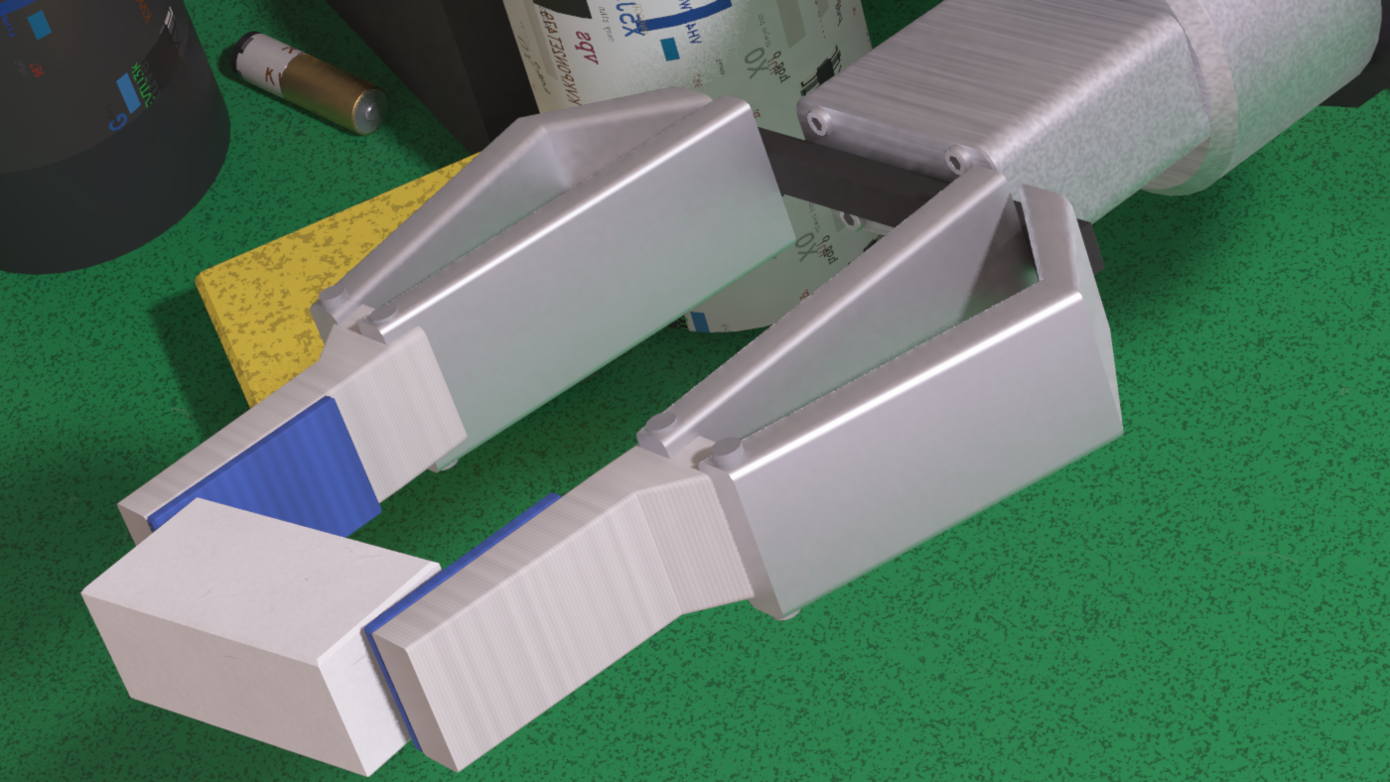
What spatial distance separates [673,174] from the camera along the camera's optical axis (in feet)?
2.073

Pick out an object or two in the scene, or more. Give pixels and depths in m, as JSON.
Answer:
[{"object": "block", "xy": [260, 630], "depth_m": 0.551}]

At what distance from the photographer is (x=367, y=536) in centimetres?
99.4

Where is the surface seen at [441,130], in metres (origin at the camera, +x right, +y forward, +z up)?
(-0.071, 1.091, 0.073)

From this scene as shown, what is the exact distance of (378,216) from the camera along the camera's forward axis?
3.328 feet

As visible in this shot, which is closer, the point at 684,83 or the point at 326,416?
the point at 326,416

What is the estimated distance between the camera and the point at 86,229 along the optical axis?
3.523 feet

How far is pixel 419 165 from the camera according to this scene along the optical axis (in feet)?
3.554

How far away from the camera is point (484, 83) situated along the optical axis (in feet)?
3.412

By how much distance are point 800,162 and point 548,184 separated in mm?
47

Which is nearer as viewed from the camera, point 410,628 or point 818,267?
point 410,628

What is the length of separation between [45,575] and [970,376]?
503mm

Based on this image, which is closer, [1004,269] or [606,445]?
[1004,269]

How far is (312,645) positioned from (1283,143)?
52.8cm

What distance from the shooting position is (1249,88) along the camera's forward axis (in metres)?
0.627

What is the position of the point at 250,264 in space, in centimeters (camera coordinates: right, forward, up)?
(-11.5, 101.2, 3.3)

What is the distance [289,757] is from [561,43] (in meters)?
0.186

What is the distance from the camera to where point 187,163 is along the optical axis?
108.3 cm
